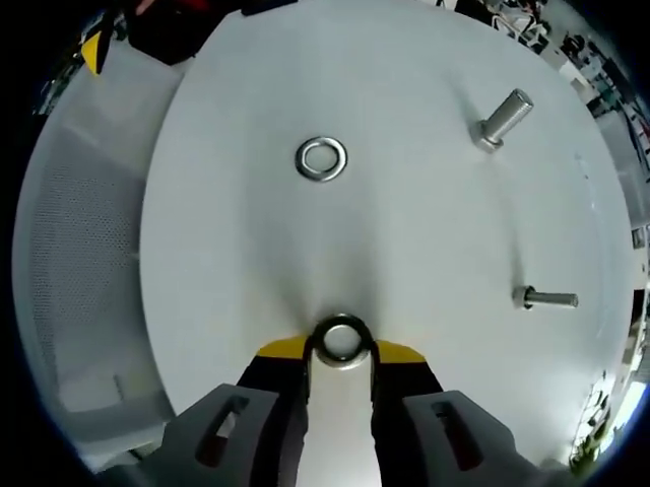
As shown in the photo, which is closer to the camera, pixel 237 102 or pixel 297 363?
pixel 297 363

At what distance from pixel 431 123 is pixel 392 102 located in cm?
3.5

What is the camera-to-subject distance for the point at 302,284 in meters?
0.122

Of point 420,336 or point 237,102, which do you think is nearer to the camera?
point 420,336

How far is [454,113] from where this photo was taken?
139mm

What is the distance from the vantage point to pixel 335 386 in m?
0.114

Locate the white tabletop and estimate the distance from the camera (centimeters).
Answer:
[245,264], 12.4 centimeters

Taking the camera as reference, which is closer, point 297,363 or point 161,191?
point 297,363

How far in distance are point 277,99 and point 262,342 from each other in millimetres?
179

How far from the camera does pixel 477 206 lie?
12.7cm

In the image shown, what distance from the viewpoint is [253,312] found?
0.120 meters

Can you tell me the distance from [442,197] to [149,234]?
0.730 ft

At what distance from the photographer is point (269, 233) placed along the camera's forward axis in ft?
0.414

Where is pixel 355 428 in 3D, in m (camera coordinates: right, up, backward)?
(0.016, -0.123, -0.109)

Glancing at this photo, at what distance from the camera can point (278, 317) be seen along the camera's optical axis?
12.0 cm

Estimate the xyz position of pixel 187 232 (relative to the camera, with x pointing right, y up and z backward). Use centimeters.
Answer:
(-10.3, 1.1, -12.7)

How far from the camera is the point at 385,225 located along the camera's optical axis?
0.126m

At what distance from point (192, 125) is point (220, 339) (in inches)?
7.11
